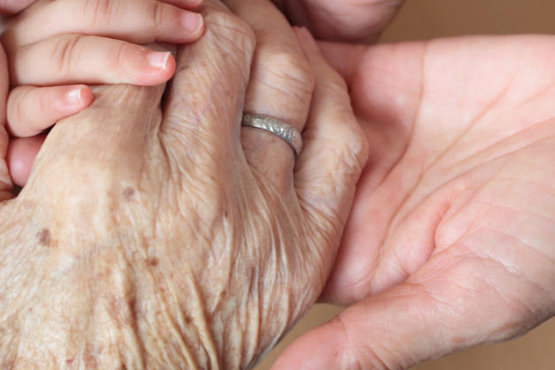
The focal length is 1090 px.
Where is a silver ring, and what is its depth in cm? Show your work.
Location: (275, 129)
Opposite edges: (243, 114), (303, 144)
Size in pixels = sqrt((303 - 243)^2 + (144 - 114)^2) = 67 px
Actual size ≈ 1.9 cm
Distance = focal length * actual size / size in pixels = 1090 * 1.9 / 67 = 30.9 cm
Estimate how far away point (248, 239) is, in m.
0.28
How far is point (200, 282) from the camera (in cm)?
27.0
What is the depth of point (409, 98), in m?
0.34
